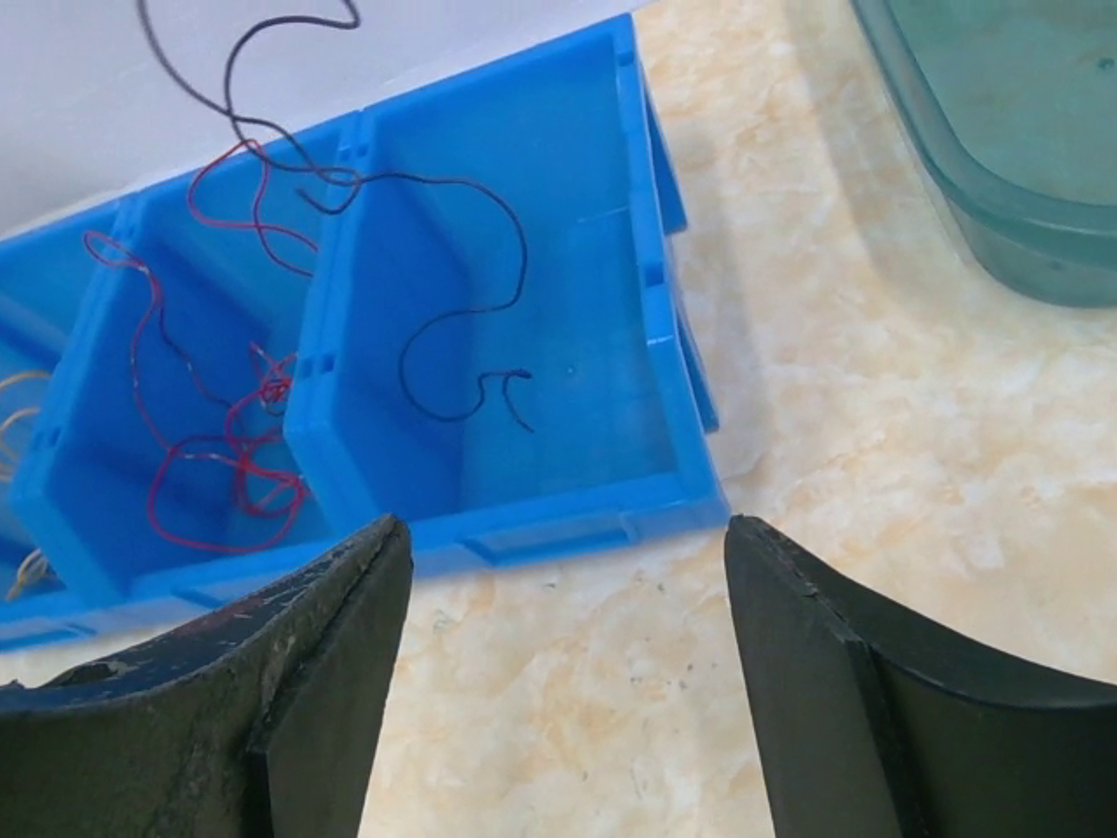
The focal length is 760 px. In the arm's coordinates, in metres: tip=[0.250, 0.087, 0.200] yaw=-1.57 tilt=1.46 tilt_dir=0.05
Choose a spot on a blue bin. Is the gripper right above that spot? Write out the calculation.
Blue bin: pixel (536, 126)
Going straight down, the gripper lands at: (740, 724)
Offset right in the image ≈ -0.063 m
Offset up in the image ≈ 0.292 m
Image right, in the arm's axes = (cos(yaw), sin(yaw)) = (cos(-1.57), sin(-1.57)) = (0.001, -1.000)
Image up, in the arm's axes = (-sin(yaw), cos(yaw)) = (1.000, 0.001)
Move = offset right · image right + offset up · image up = -0.063 · (0.001, -1.000) + 0.292 · (1.000, 0.001) = (0.292, 0.063) m
Goal = tip + move = (0.250, 0.087) + (0.292, 0.063) = (0.542, 0.150) m
Length of the move = √(0.292² + 0.063²) = 0.299 m
Lined up (within 0.02 m)? 0.299 ≥ 0.02, so no
